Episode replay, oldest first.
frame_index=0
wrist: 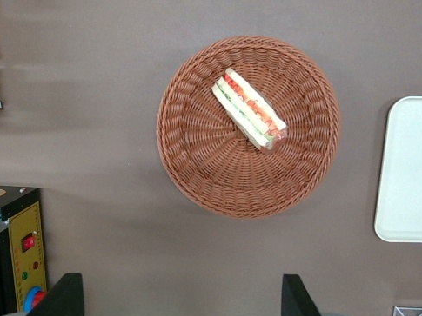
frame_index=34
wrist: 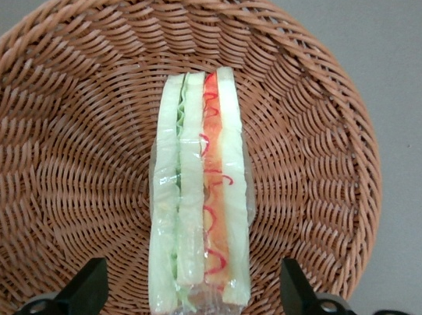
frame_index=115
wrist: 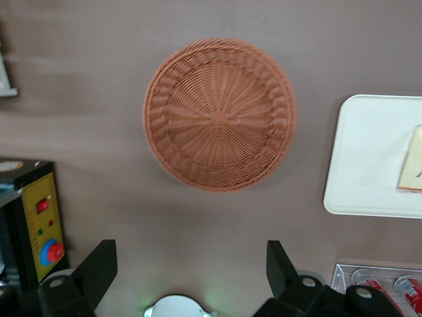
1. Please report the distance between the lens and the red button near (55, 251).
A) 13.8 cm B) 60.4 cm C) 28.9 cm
B) 60.4 cm
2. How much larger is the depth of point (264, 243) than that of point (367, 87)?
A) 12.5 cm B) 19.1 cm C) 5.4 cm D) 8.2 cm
A) 12.5 cm
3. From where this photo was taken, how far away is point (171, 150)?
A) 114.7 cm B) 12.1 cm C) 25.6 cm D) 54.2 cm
D) 54.2 cm
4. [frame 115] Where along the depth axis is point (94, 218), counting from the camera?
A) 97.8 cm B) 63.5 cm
B) 63.5 cm
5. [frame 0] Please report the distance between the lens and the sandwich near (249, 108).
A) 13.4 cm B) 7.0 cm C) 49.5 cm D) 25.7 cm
C) 49.5 cm
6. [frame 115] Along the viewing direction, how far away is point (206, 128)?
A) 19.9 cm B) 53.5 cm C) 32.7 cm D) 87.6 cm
B) 53.5 cm
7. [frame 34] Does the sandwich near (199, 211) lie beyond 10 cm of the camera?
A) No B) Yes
B) Yes
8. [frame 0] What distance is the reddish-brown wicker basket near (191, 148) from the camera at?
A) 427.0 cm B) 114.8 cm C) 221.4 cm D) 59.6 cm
D) 59.6 cm
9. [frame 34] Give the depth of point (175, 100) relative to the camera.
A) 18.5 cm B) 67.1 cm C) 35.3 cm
A) 18.5 cm
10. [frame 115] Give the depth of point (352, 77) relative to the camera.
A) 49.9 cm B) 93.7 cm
A) 49.9 cm
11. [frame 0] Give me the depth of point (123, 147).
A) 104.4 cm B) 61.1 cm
B) 61.1 cm
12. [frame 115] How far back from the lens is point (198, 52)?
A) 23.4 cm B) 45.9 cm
B) 45.9 cm
